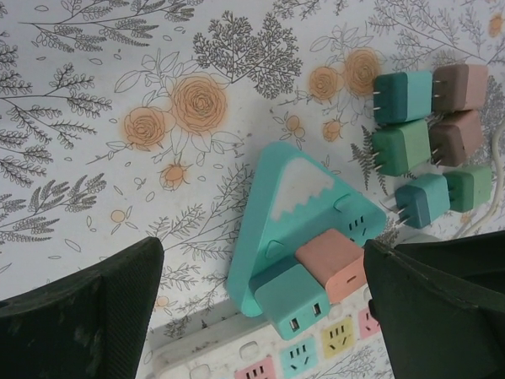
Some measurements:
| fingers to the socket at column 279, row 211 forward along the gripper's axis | 0.06 metres. |
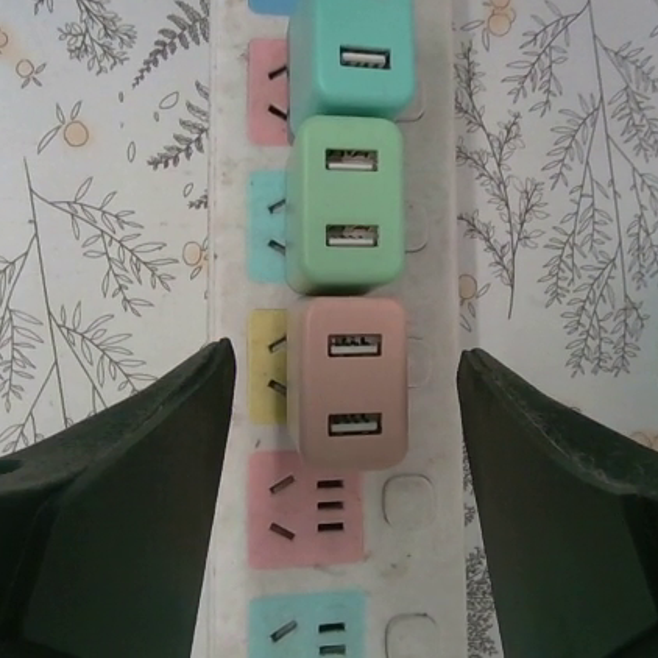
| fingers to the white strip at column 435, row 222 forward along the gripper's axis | 0.06 metres. |
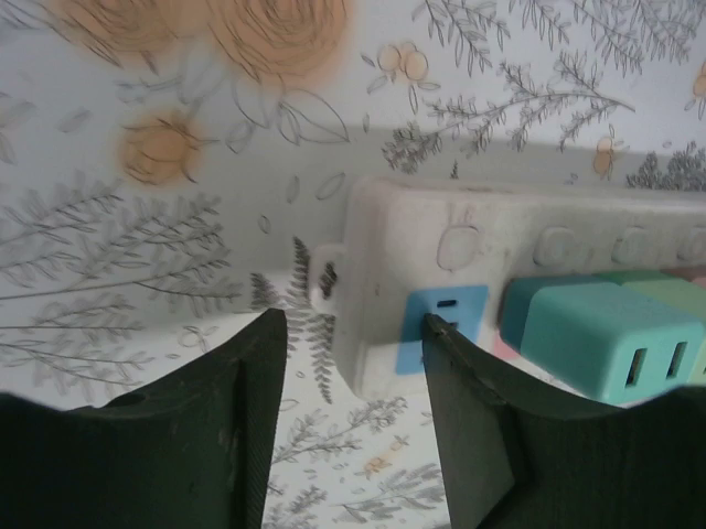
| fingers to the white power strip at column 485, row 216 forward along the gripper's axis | 0.02 metres. |
